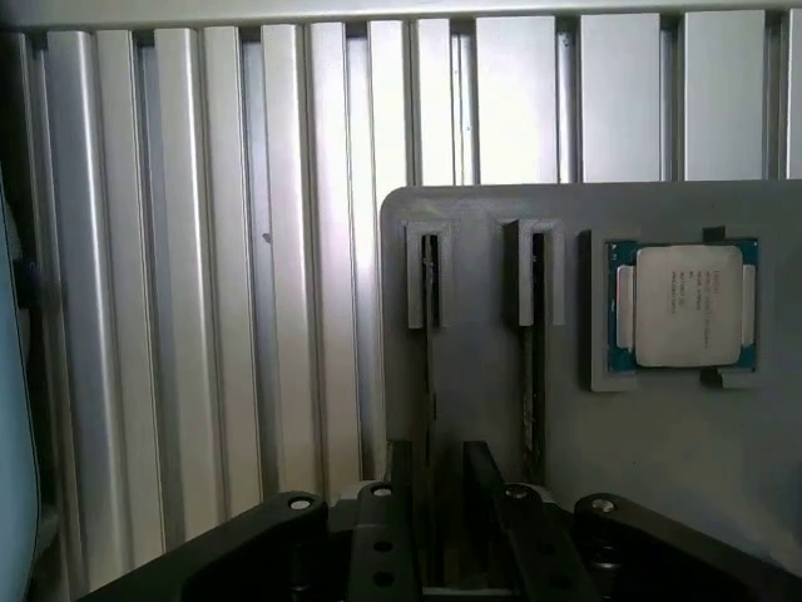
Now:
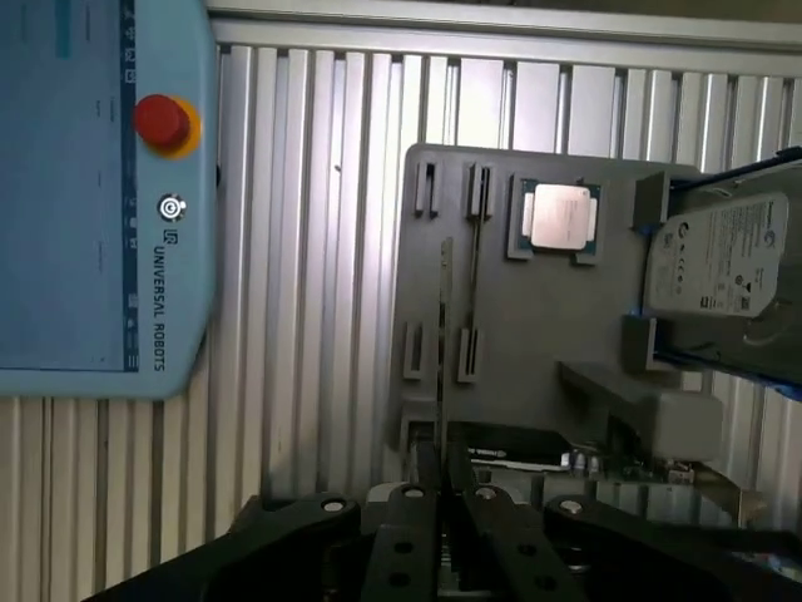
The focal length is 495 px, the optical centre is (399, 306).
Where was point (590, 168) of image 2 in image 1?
[735, 204]
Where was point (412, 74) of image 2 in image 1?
[387, 53]
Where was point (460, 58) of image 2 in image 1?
[474, 17]
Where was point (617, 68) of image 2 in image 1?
[767, 11]
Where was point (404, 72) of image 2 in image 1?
[371, 51]
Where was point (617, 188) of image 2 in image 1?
[788, 239]
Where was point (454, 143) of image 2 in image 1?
[473, 172]
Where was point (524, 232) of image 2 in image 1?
[619, 342]
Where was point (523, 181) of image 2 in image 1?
[609, 244]
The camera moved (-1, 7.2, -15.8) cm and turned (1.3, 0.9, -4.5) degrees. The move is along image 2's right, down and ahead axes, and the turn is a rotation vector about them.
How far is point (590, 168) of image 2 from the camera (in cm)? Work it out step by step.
In image 1: (735, 204)
Lens distortion: small
Corrected for the turn = (735, 204) rotated by (-1.3, -0.9, 4.5) degrees = (729, 243)
Shift in x = 729 - 590 = 139 px
Pixels from centre = 729 - 399 = 330 px
Depth = (focal length * move right - pixels from centre * move ahead) / shift = (495 * (-1) - 330 * (-15.8)) / 139 = (-495 - (-5214)) / 139 = 4719 / 139 = 33.9 cm
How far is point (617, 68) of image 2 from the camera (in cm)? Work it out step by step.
In image 1: (767, 11)
Lens distortion: small
Corrected for the turn = (767, 11) rotated by (-1.3, -0.9, 4.5) degrees = (772, 58)
Shift in x = 772 - 617 = 155 px
Pixels from centre = 772 - 399 = 373 px
Depth = (focal length * move right - pixels from centre * move ahead) / shift = (495 * (-1) - 373 * (-15.8)) / 155 = (-495 - (-5893.4)) / 155 = 5398.4 / 155 = 34.8 cm
